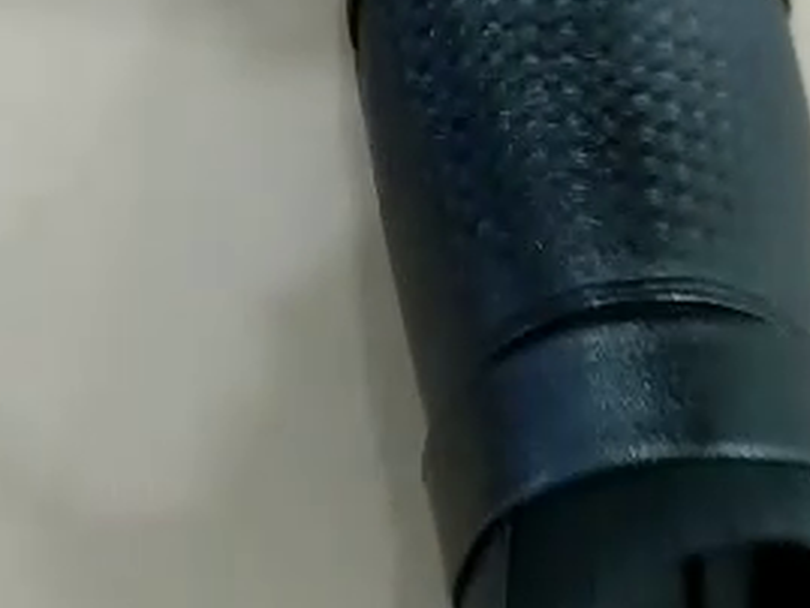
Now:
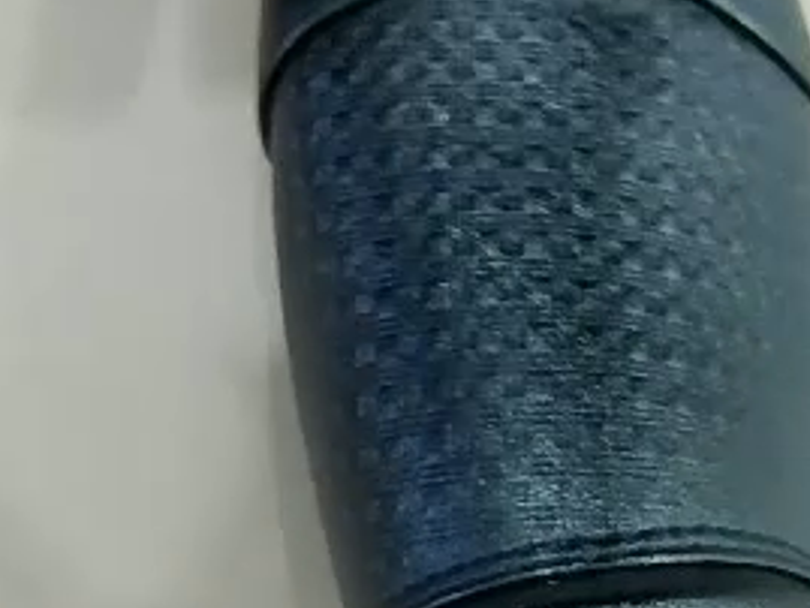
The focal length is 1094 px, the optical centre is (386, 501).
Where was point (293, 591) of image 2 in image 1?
[379, 420]
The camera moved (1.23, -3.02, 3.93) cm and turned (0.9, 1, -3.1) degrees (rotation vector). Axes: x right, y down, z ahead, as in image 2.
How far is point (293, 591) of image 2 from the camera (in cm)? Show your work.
Same point in image 1: (379, 420)
Lens distortion: small
Corrected for the turn = (379, 420) rotated by (-0.9, -1, 3.1) degrees = (364, 436)
Disparity in y = 436 - 591 = -155 px
Pixels from centre = 436 - 501 = -65 px
Depth = (focal length * move down - pixels from centre * move ahead) / disparity = (1094 * (-3.02) - (-65) * 3.93) / (-155) = (-3303.88 - (-255.45)) / (-155) = -3048.43 / (-155) = 19.7 cm
